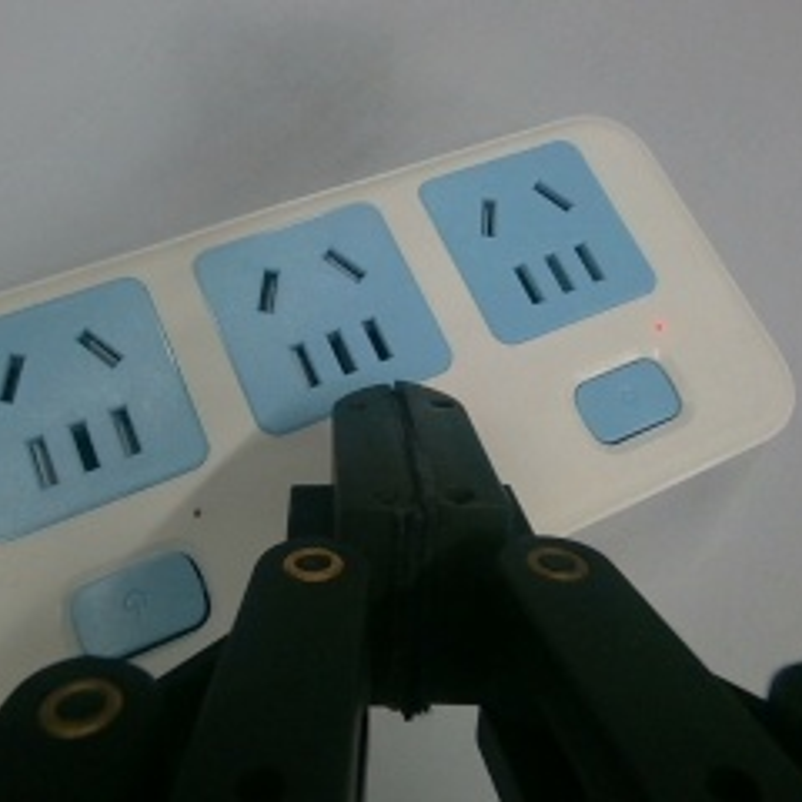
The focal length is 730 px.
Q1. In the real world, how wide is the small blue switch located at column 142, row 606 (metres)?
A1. ~0.011 metres.

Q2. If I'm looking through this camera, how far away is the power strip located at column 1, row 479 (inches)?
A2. ~4.1 inches.

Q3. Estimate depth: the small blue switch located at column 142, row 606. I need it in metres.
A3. ~0.102 metres.

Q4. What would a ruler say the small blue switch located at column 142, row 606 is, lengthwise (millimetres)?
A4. ~18 millimetres.

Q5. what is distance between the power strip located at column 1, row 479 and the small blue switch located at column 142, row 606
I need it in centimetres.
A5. ~2.8 centimetres.

